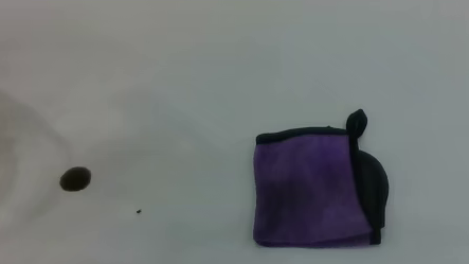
### Reading the objects left to right like words in a sentence, does the purple rag near column 320, row 187 come before or after the stain near column 75, row 179?
a. before b. after
b. after

### Scanning the image from left to right, is the purple rag near column 320, row 187 passed before the stain near column 75, row 179?
a. yes b. no
b. no

